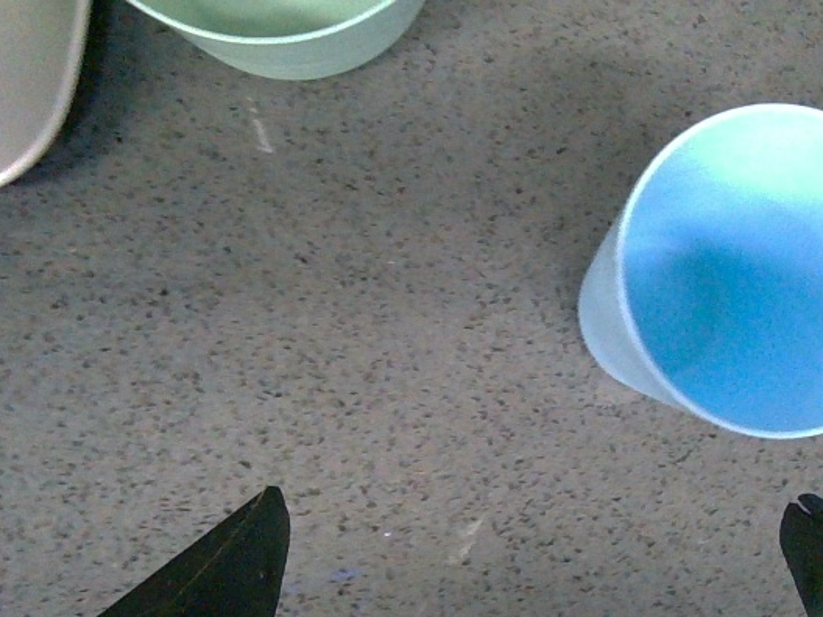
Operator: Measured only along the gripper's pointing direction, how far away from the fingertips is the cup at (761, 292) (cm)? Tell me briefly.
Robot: Around 11.0 cm forward.
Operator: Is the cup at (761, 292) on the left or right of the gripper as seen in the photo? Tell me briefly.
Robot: The answer is right.
